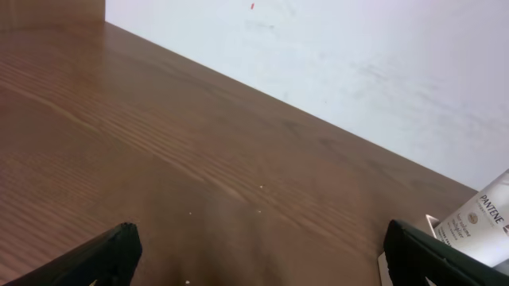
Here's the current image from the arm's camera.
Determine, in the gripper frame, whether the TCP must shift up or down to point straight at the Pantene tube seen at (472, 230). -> It's down.
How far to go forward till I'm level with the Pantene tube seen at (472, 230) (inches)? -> 3.9 inches in the pointing direction.
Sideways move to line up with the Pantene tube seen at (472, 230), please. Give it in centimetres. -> Estimate: 19.2 centimetres right.
